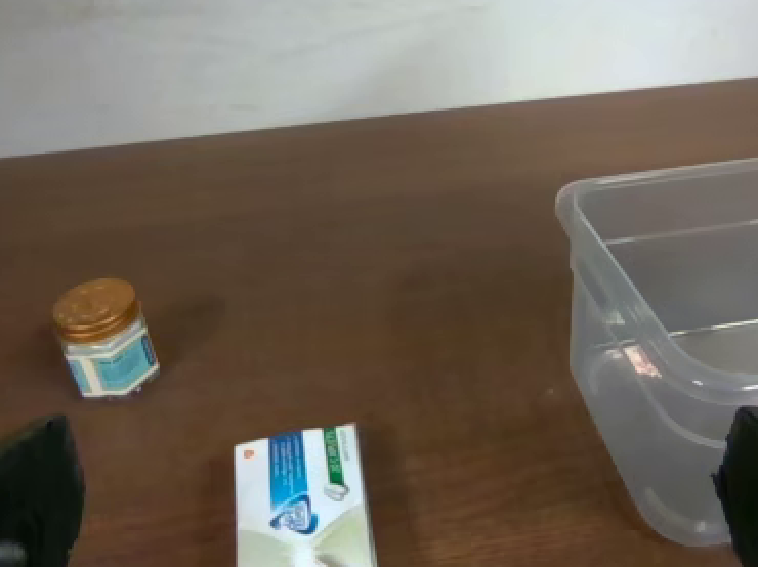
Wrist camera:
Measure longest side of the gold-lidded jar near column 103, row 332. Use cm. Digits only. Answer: 5.7
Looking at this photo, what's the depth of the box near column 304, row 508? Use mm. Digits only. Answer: 244
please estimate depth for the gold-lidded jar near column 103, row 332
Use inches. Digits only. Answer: 12.2
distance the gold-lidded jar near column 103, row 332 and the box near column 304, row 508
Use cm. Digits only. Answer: 13.4
